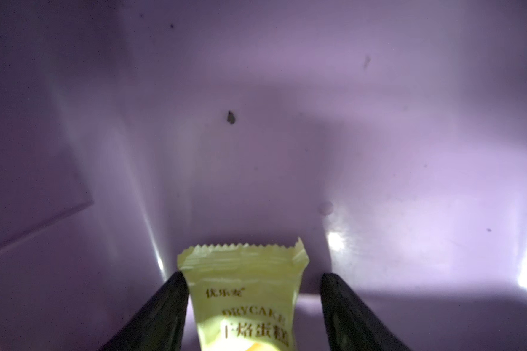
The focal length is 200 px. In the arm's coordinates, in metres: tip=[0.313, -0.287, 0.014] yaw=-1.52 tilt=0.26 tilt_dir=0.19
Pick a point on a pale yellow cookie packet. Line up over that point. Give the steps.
Pale yellow cookie packet: pixel (245, 295)
Going straight down, the gripper lands at: (255, 286)
Error right in the image ≈ -0.004 m
Error up in the image ≈ 0.005 m, ignoring height (the point only appears below the landing spot because of the viewpoint)
Image right, in the arm's axes = (cos(yaw), sin(yaw)) = (cos(-1.52), sin(-1.52)) = (0.051, -0.999)
Image up, in the arm's axes = (-sin(yaw), cos(yaw)) = (0.999, 0.051)
Move = error right · image right + error up · image up = -0.004 · (0.051, -0.999) + 0.005 · (0.999, 0.051) = (0.005, 0.004) m
New position = tip + move = (0.313, -0.287) + (0.005, 0.004) = (0.318, -0.283) m
Length of the move = √(0.005² + 0.004²) = 0.006 m
Lined up before moving (within 0.02 m)? 0.006 < 0.02, so yes
